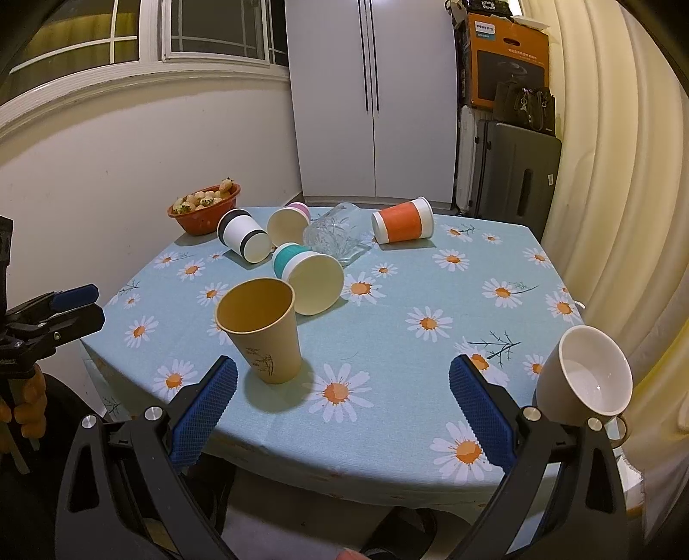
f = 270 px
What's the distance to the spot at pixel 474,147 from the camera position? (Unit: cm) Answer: 110.5 cm
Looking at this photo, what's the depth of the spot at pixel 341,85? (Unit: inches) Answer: 49.0 in
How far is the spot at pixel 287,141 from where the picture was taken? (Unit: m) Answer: 1.495 m
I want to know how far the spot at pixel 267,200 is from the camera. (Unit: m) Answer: 1.404 m
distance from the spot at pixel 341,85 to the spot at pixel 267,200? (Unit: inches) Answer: 33.0 in
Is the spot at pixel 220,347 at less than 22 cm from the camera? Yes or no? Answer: no
